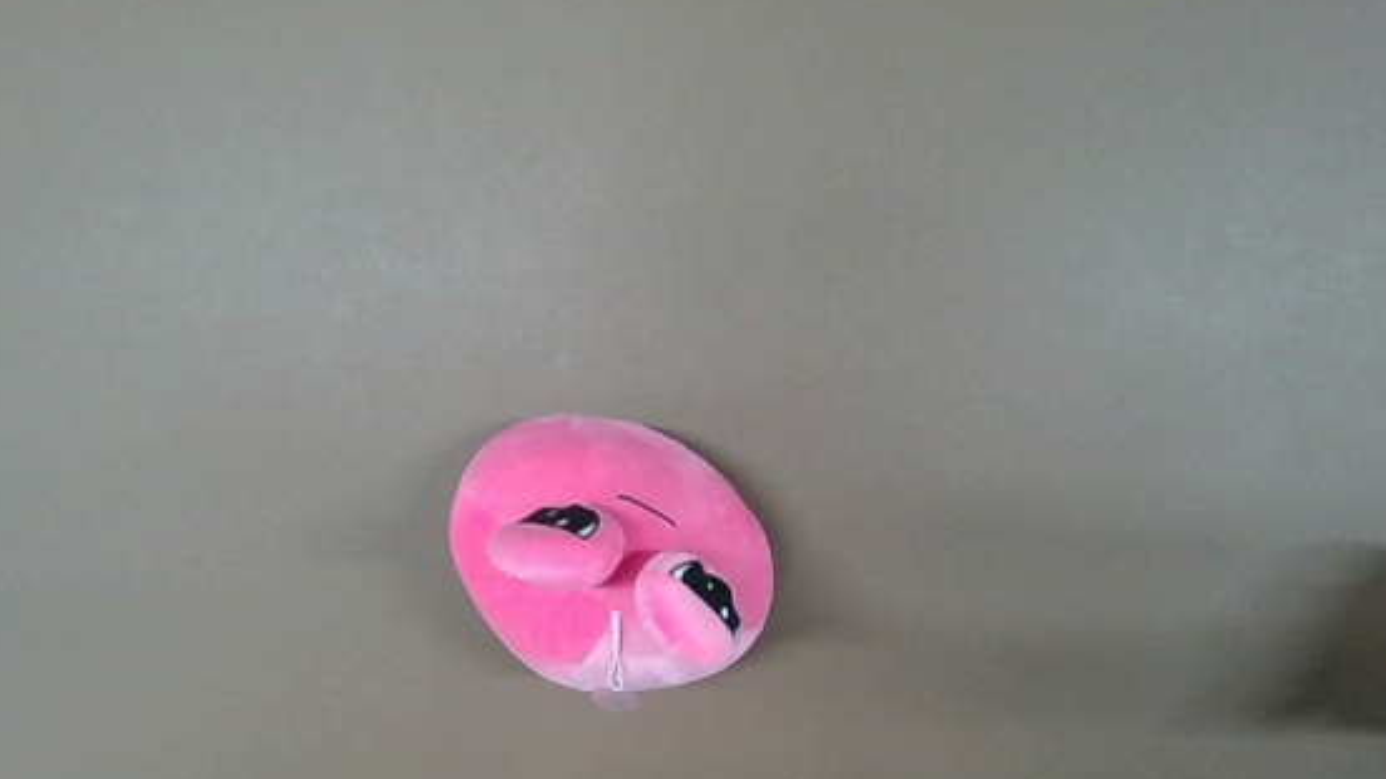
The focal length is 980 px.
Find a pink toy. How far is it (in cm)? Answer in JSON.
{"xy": [611, 554], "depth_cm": 44.6}
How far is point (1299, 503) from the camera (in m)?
0.569
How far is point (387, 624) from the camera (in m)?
0.633
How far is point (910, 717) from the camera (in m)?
0.611
